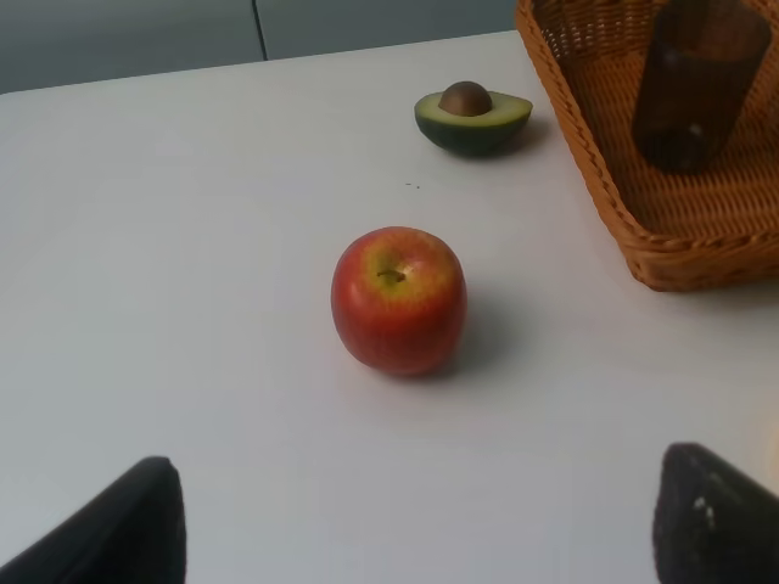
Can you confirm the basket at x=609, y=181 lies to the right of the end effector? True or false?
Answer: True.
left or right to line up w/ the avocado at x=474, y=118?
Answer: right
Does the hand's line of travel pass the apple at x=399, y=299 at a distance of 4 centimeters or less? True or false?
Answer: False.
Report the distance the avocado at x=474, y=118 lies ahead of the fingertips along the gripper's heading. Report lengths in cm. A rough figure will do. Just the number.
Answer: 43
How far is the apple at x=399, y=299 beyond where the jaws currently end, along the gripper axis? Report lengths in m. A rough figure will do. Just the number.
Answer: 0.26
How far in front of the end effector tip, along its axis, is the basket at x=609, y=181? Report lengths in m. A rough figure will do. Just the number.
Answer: 0.33
